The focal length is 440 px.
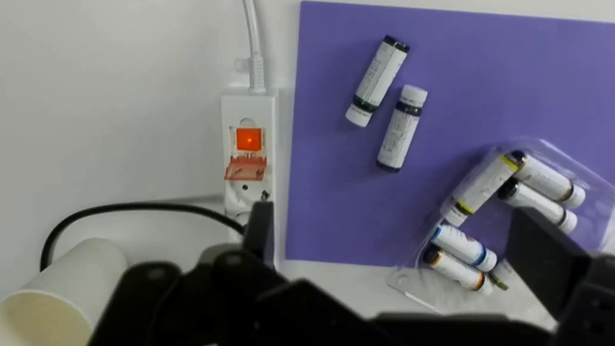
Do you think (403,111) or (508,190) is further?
(508,190)

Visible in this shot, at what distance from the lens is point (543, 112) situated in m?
0.40

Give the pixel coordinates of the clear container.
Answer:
[583,168]

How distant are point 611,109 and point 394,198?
0.702 feet

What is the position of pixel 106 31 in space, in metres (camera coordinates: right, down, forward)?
(-0.178, -0.125, 0.387)

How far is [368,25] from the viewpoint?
380mm

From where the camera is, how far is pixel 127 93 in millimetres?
408

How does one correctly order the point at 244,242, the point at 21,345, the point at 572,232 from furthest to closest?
1. the point at 572,232
2. the point at 21,345
3. the point at 244,242

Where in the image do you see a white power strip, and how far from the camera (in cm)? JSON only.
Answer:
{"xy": [250, 114], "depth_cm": 37.4}

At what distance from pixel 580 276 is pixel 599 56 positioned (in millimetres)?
347

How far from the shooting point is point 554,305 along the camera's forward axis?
13.2 cm

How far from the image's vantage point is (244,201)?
408 millimetres

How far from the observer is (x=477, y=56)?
15.24 inches

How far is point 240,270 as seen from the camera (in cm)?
11.1

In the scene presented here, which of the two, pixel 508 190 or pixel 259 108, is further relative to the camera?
pixel 508 190

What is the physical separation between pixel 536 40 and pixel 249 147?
0.27 metres

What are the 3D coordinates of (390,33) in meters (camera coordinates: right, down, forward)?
(0.073, -0.122, 0.382)

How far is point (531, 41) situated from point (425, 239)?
0.21 metres

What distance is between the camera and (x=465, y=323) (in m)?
0.10
